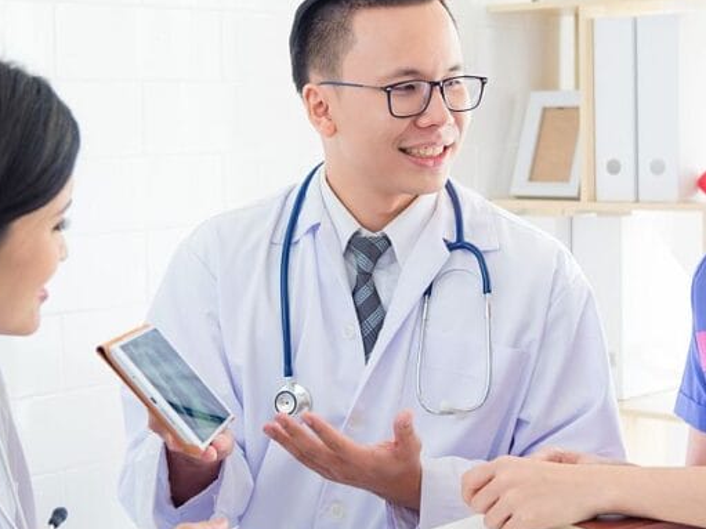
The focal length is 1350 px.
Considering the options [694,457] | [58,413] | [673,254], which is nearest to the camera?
[694,457]

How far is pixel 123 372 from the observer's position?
1497 mm

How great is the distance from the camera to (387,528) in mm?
2041

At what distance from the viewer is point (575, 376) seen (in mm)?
2121

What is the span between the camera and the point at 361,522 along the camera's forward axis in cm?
207

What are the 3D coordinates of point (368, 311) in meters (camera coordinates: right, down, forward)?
(0.02, 0.07, 2.16)

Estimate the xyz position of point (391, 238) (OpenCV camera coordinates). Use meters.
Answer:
(0.06, -0.04, 2.17)

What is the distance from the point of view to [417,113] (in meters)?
2.14

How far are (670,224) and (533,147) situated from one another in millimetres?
429

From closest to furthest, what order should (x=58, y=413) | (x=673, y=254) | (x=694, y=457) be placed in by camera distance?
(x=694, y=457) < (x=58, y=413) < (x=673, y=254)

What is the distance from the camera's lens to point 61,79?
8.95ft

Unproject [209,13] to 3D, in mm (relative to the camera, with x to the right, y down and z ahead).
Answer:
(-322, -563, 2997)

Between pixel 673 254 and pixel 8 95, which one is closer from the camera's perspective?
pixel 8 95

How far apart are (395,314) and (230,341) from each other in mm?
282

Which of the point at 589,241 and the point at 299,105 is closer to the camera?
the point at 299,105

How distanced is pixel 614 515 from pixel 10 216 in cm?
78

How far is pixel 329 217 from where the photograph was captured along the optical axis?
220 centimetres

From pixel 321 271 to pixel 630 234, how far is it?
6.01 feet

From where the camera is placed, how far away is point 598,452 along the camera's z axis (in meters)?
2.07

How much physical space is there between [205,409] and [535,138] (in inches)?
88.1

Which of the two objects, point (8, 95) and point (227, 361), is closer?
point (8, 95)

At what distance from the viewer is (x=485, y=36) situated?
3.68 meters

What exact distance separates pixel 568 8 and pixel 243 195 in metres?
1.05
